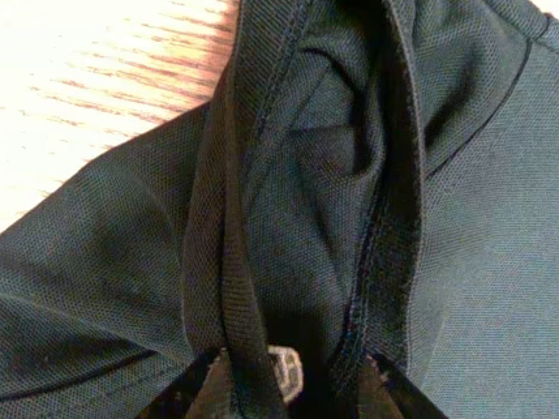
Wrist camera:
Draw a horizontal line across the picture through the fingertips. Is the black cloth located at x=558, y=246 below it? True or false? false
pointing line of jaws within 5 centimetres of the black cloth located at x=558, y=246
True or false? false
